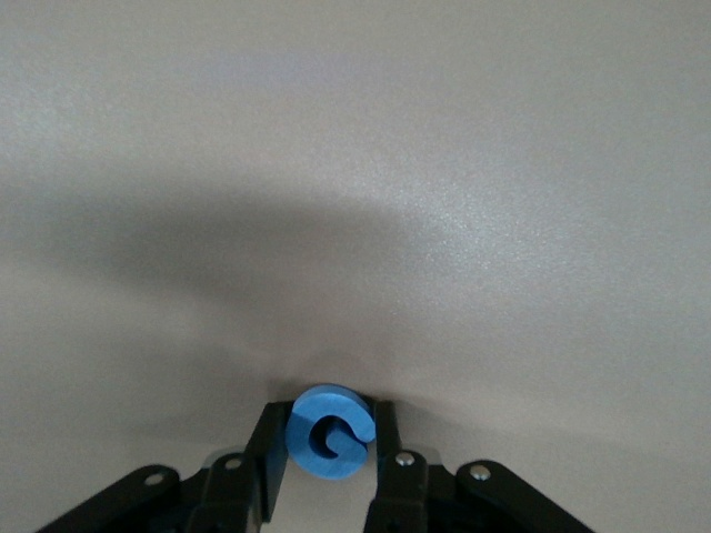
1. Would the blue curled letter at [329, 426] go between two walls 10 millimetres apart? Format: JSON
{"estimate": false}
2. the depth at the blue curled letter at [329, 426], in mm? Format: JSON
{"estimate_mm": 155}
